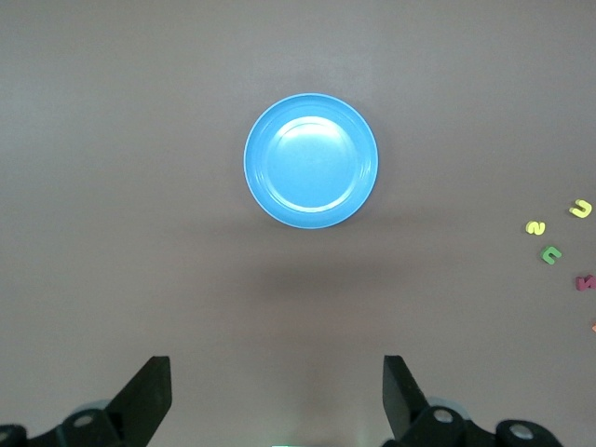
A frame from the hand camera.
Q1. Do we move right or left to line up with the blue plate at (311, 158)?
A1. Right!

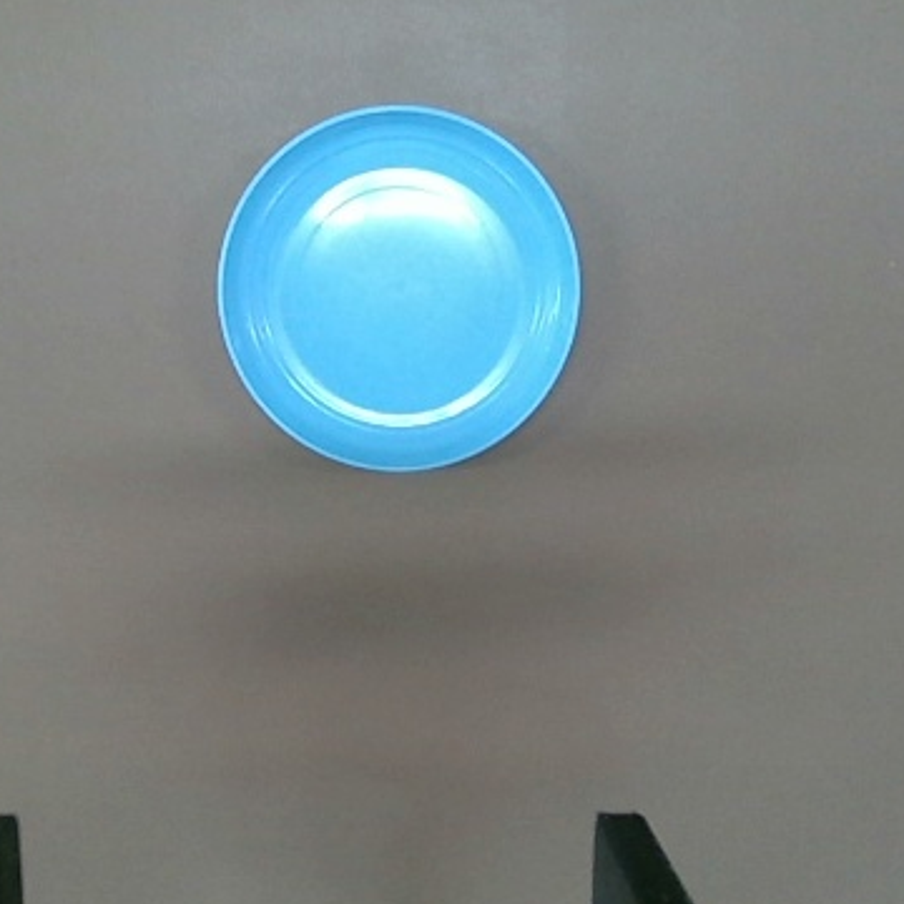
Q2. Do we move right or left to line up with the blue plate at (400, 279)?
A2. Right!

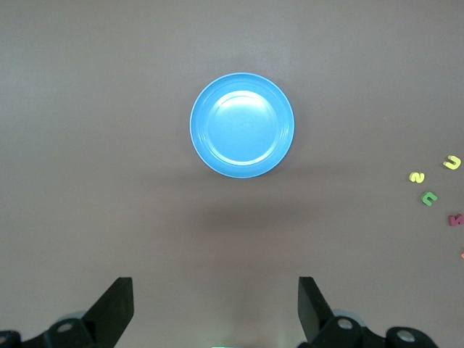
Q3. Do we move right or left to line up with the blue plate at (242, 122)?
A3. Right!

